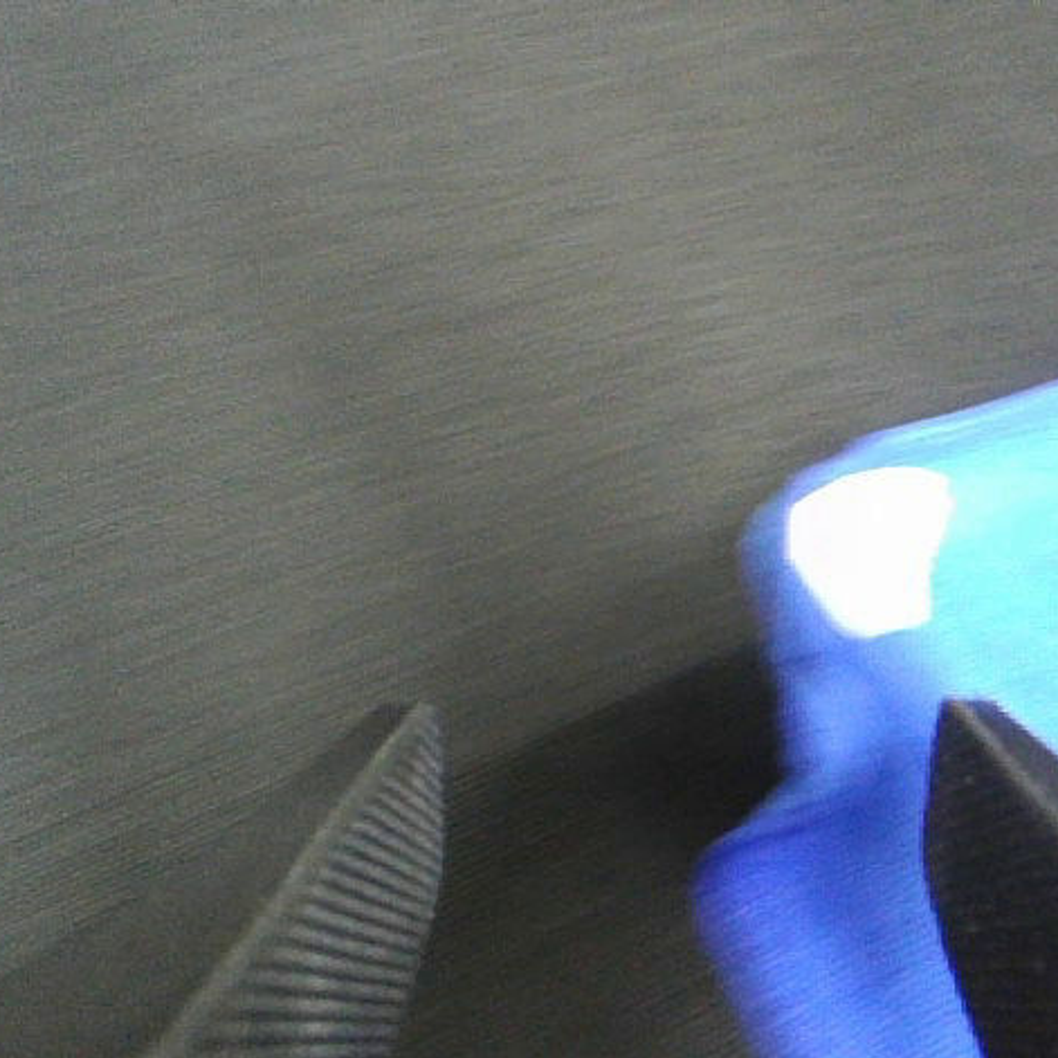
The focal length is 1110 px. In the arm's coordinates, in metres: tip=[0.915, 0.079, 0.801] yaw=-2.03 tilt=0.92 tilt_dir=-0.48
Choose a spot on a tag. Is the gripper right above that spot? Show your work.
Tag: at (868, 551)
Going straight down, the gripper lands at: (658, 911)
Offset right in the image ≈ 0.039 m
Offset up in the image ≈ 0.066 m
Image right, in the arm's axes = (cos(yaw), sin(yaw)) = (cos(-2.03), sin(-2.03)) = (-0.443, -0.896)
Image up, in the arm's axes = (-sin(yaw), cos(yaw)) = (0.896, -0.443)
Move = offset right · image right + offset up · image up = 0.039 · (-0.443, -0.896) + 0.066 · (0.896, -0.443) = (0.042, -0.064) m
New position = tip + move = (0.915, 0.079) + (0.042, -0.064) = (0.957, 0.015) m
Length of the move = √(0.042² + (-0.064)²) = 0.077 m
Lined up (within 0.02 m)? 0.077 ≥ 0.02, so no
